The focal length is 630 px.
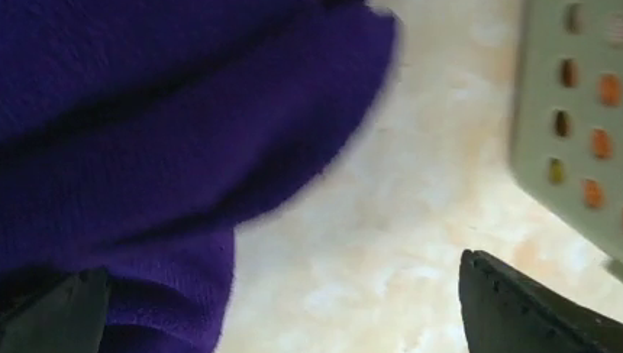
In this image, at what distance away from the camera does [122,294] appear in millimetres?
144

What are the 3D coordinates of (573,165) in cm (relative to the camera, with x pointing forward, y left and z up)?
(17.7, -7.2, 0.3)

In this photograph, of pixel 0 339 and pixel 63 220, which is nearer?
pixel 0 339

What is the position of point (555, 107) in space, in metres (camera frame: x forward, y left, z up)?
(0.179, -0.068, 0.019)

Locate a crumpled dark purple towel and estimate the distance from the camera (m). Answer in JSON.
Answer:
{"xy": [19, 57], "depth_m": 0.110}

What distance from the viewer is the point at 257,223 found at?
0.183 m

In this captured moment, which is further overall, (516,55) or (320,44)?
(516,55)

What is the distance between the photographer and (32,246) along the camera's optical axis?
11.7 centimetres

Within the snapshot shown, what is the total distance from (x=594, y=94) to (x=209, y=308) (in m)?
0.113

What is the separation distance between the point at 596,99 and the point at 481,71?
36 millimetres

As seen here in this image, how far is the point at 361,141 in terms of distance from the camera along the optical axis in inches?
7.23

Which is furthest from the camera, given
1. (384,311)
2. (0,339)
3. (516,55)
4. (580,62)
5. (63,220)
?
(384,311)

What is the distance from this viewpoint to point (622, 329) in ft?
0.327

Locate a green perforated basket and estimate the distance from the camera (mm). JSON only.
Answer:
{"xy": [584, 129], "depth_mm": 169}

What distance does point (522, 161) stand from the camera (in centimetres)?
19.9

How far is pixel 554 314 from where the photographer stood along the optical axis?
0.103 metres

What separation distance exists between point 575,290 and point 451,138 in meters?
0.094

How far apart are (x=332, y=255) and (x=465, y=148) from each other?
2.10 inches

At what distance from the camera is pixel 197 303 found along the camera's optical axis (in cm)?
15.6
